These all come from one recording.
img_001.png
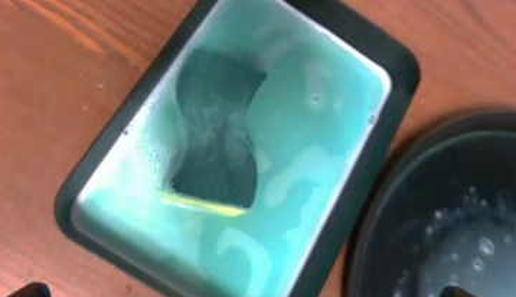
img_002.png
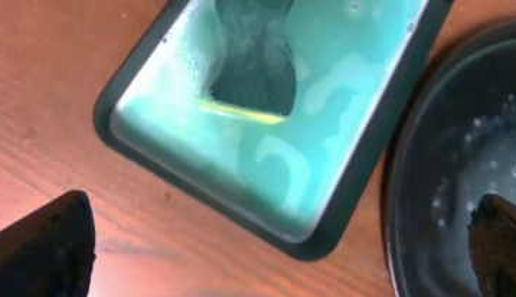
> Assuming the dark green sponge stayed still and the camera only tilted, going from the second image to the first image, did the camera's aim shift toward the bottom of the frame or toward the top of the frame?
Toward the top of the frame
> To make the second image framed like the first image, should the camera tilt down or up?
Up
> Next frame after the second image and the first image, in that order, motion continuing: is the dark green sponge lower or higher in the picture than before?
Lower
